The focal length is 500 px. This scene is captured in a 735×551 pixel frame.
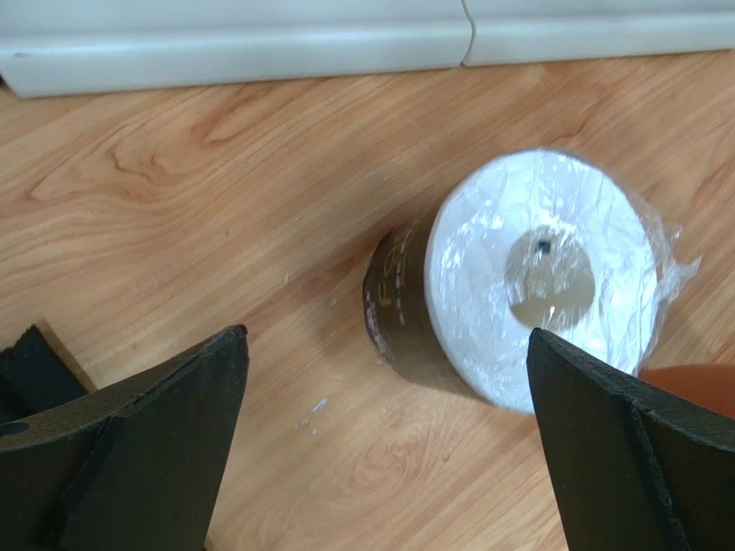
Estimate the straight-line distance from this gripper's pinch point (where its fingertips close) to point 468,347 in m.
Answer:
0.038

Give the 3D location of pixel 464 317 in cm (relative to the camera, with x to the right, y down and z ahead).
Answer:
(3.4, 1.5, 17.3)

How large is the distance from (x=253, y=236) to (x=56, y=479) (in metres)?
0.203

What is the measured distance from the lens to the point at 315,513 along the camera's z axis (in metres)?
0.251

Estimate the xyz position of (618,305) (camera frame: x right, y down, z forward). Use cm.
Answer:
(9.7, 1.2, 18.7)

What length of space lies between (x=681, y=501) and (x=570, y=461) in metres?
0.043

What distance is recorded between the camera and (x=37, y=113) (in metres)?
0.243

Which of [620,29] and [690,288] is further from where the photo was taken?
[690,288]

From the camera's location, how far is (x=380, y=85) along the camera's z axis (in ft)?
0.939

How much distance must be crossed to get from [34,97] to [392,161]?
176mm

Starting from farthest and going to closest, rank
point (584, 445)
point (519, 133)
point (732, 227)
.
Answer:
point (732, 227) → point (519, 133) → point (584, 445)

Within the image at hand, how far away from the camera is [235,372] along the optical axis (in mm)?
137

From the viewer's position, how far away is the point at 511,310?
0.581ft

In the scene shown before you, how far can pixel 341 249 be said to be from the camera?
27.0cm

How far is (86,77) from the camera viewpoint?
235mm

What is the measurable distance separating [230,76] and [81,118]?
0.245ft

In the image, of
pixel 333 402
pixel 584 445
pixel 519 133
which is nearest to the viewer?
pixel 584 445

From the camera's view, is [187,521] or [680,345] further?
[680,345]

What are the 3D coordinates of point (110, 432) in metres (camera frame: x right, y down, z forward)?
(-0.039, 0.024, 0.076)

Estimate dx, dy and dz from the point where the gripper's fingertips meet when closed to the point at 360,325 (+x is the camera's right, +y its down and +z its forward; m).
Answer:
(-0.009, 0.007, 0.119)

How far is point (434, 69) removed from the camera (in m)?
0.289

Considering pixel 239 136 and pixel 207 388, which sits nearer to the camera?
pixel 207 388

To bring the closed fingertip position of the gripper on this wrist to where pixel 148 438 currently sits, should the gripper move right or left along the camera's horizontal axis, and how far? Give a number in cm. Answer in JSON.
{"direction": "left", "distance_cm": 4.4}

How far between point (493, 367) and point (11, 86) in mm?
242

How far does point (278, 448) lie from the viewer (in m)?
0.251

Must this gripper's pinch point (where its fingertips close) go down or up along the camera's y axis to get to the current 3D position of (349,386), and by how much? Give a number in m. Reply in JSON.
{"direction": "down", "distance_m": 0.038}

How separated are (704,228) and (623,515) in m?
0.316
